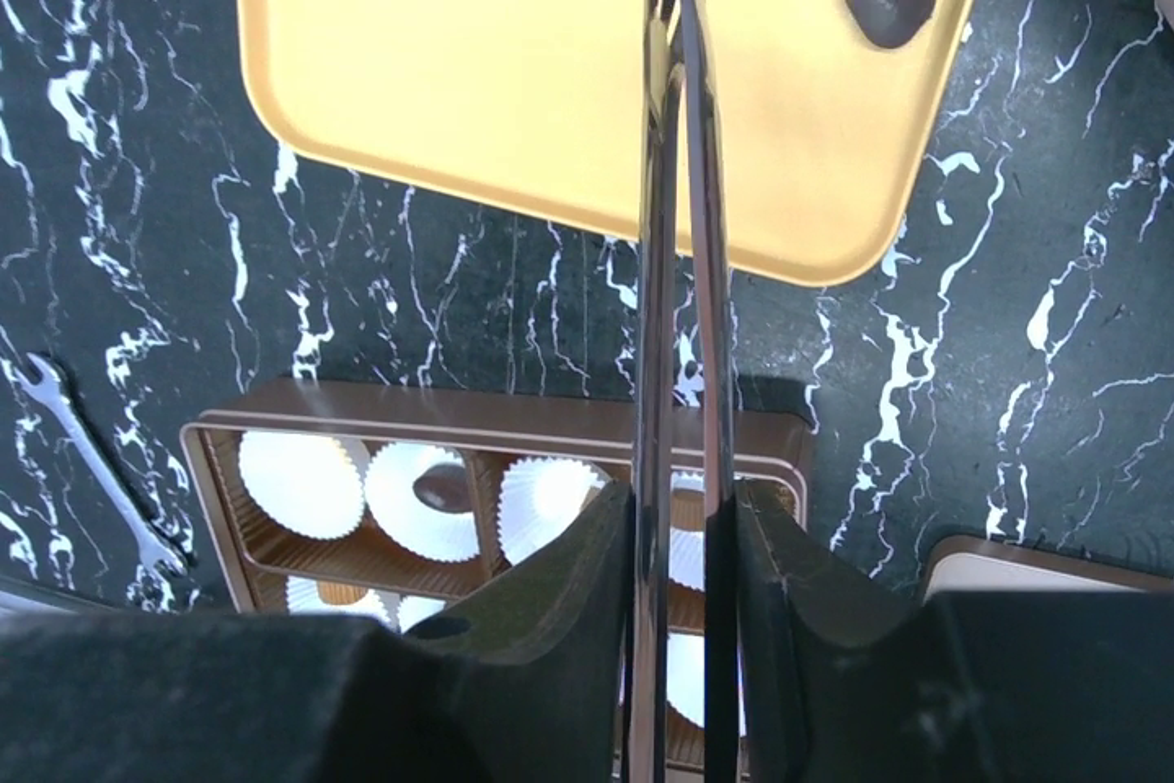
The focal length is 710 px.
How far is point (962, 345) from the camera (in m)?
0.32
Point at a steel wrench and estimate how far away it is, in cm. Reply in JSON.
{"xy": [160, 555], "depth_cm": 48.7}
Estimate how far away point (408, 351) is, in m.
0.38
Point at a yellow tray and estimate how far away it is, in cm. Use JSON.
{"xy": [463, 97], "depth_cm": 31.9}
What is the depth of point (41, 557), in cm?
52.6
